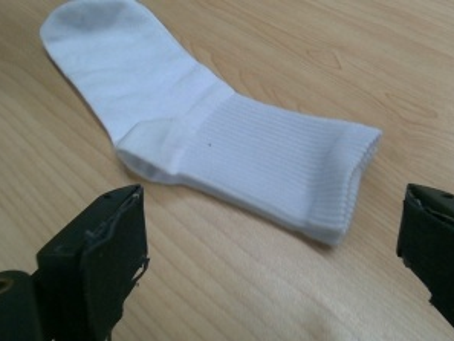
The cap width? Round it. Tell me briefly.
I'd need a view that shows the cap, and this one doesn't.
